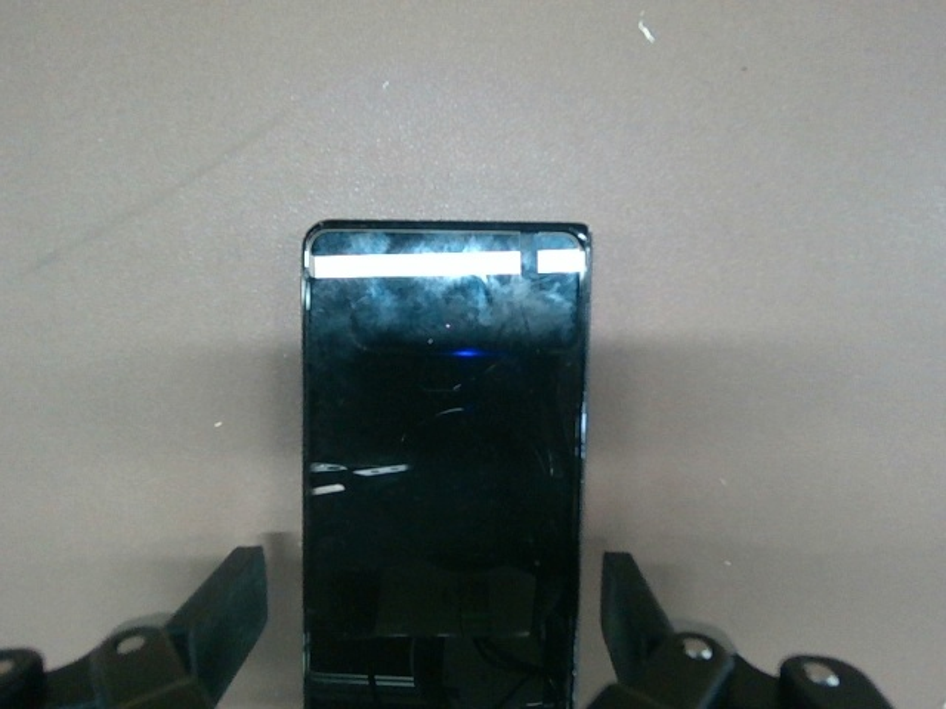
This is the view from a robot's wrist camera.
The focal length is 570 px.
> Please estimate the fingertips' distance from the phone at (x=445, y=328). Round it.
7 cm
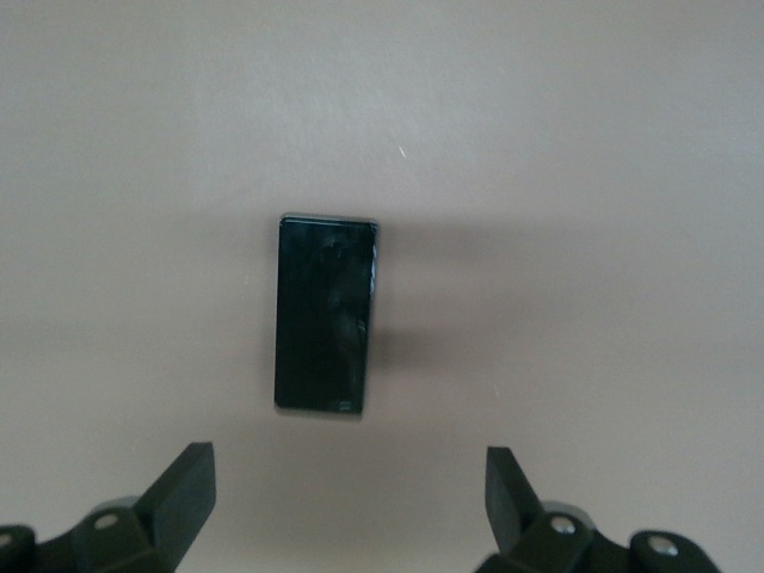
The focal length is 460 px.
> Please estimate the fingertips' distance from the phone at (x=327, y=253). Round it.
19 cm
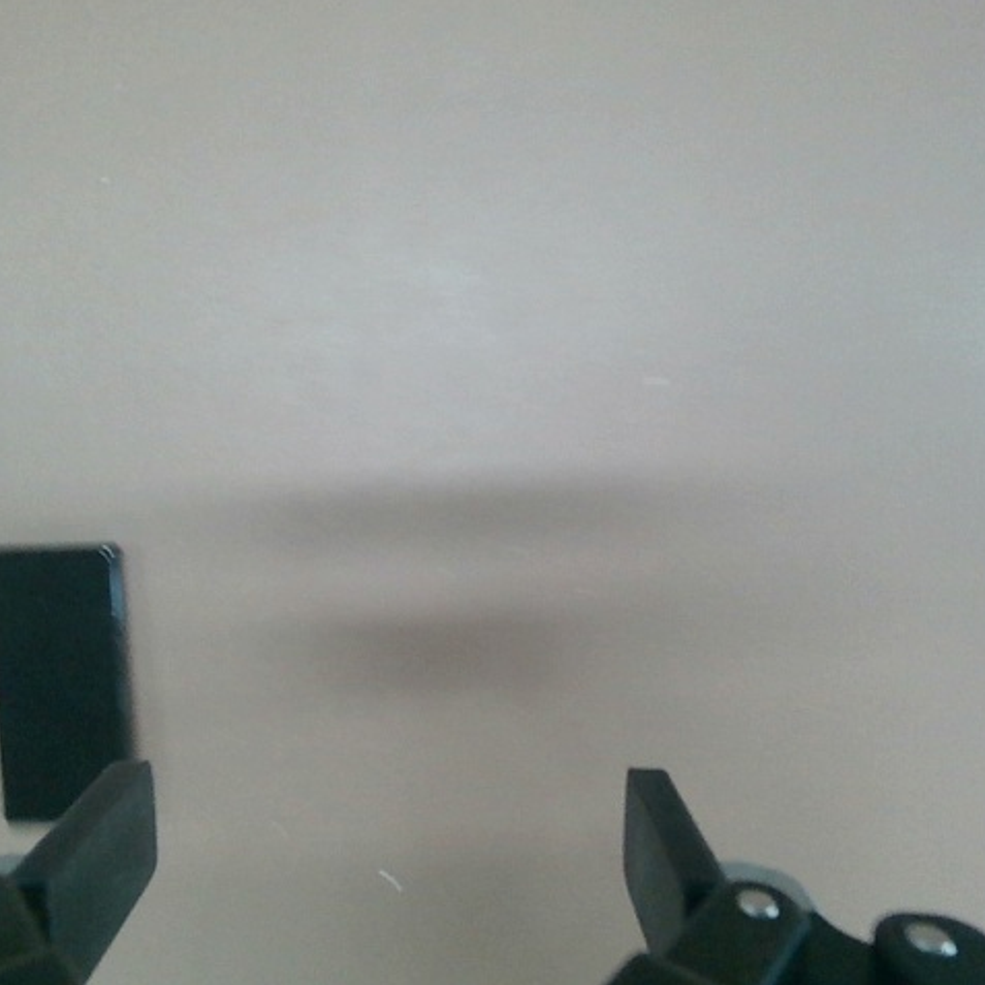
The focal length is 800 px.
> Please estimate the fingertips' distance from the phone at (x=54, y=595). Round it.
34 cm
